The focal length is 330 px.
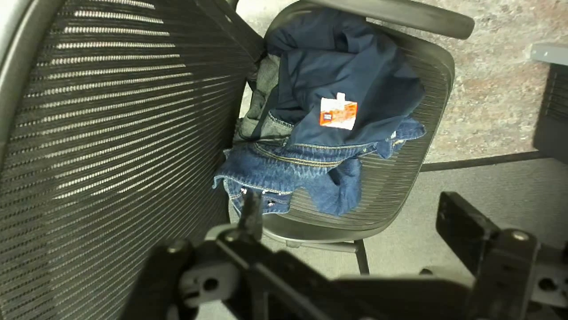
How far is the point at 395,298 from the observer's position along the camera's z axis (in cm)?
8.7

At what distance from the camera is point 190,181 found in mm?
451

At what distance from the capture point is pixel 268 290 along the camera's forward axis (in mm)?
89

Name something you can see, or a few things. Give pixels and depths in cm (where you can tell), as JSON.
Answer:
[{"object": "backrest", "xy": [120, 120], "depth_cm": 27.4}, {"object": "stitched band", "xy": [306, 162]}, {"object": "crumpled denim coat", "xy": [310, 129], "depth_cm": 41.6}]

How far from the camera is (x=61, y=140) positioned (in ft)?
0.758

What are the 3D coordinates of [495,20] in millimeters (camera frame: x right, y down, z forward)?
(708, -474, 1099)

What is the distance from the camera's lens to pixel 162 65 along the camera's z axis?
0.974ft

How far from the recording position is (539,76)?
1.188m

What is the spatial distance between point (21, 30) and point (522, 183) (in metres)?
1.649

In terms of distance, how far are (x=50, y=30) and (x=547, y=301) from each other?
10.71 inches

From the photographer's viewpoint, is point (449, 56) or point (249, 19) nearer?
point (449, 56)

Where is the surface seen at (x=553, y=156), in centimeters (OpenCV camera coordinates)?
(99.9, -1.6, 121.2)

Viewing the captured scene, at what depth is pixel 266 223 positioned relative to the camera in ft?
2.594

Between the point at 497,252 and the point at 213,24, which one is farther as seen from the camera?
the point at 213,24

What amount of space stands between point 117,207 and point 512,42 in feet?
4.384

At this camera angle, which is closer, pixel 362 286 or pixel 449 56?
pixel 362 286

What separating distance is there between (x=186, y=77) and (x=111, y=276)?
22.4 cm

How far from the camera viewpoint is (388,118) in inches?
17.82
